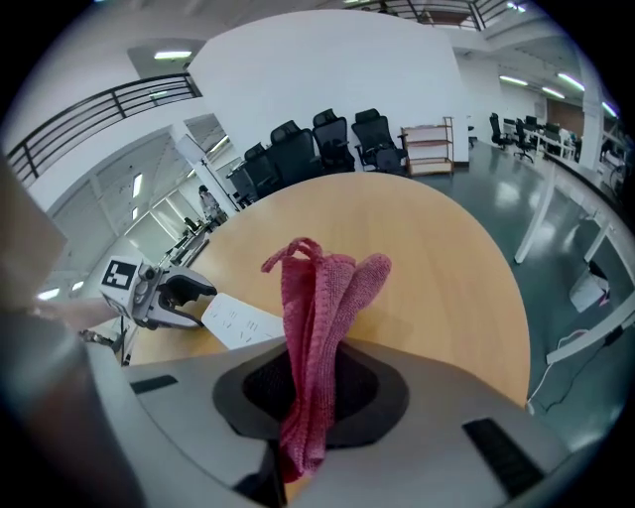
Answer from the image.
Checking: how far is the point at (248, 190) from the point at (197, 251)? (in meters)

Around 2.02 m

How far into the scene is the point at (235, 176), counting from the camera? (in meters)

Around 2.04 m

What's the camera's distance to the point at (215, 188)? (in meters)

Around 2.12 m

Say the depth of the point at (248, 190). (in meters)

Around 2.17 m

